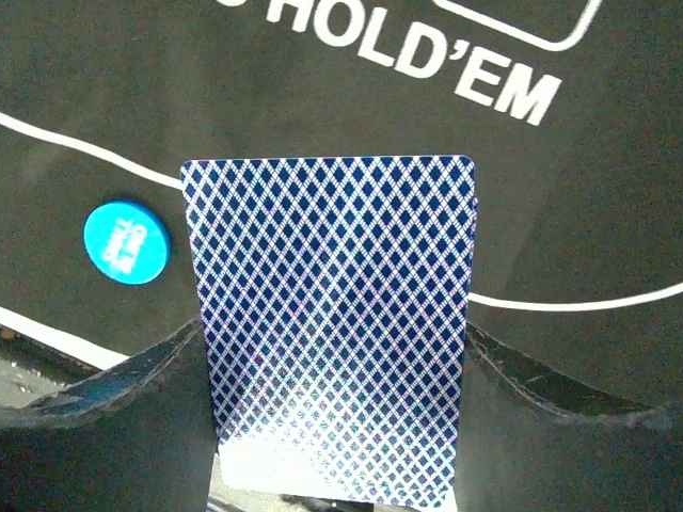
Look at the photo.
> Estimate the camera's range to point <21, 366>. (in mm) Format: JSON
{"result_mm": 315}
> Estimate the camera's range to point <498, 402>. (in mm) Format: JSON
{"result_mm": 83}
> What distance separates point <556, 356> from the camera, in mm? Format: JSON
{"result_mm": 267}
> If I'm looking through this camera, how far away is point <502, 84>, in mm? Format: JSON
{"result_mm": 213}
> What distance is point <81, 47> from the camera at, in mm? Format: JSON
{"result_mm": 225}
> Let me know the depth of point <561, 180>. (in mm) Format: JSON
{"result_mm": 228}
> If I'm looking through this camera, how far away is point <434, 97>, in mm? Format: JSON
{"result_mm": 219}
